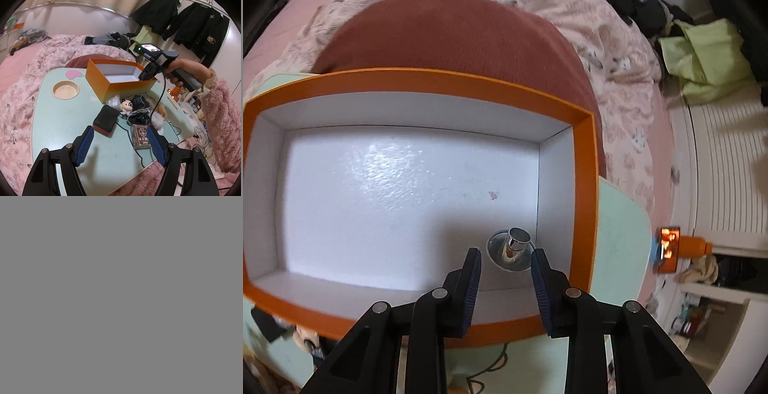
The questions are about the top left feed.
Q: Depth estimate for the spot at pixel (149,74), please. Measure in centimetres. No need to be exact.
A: Looks like 25 cm.
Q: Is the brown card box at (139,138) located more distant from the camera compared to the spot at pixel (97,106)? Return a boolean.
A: false
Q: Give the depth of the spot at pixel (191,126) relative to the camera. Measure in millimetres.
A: The spot at pixel (191,126) sits about 353 mm away.
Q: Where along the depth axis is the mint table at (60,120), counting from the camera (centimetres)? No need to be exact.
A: Somewhere near 16 cm.
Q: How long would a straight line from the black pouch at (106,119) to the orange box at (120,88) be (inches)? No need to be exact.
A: roughly 4 in
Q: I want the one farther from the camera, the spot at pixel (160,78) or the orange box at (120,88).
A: That's the spot at pixel (160,78).
